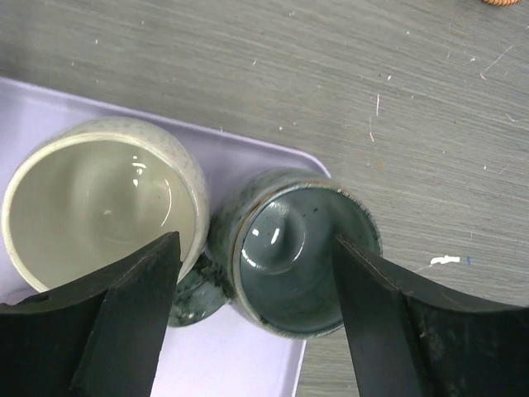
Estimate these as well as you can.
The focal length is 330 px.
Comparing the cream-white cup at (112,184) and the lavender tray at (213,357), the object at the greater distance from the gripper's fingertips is the lavender tray.
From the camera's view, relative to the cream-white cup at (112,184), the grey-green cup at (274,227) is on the right.
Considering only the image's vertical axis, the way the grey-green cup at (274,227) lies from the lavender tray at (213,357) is up.
